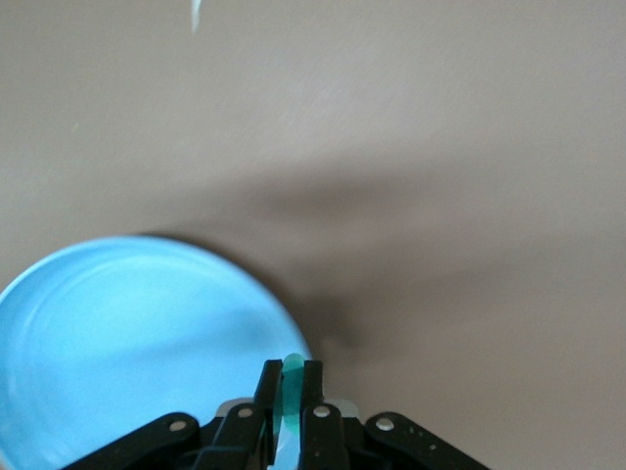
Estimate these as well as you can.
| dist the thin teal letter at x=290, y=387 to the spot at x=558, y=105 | 208 mm |
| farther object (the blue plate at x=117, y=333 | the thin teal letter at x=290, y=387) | The blue plate |
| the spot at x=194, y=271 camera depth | 216 mm |
